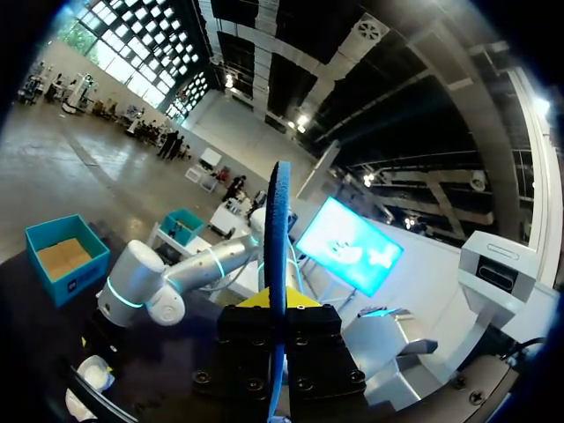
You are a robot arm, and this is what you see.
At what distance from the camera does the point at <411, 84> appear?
118.3 inches, roughly.
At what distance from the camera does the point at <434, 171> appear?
183.1 inches, roughly.
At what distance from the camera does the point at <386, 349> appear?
11.9 inches, roughly.
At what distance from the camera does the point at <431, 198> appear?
224.9 inches, roughly.
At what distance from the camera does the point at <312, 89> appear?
217.5 inches, roughly.
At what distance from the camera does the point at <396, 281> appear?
97.2 inches, roughly.
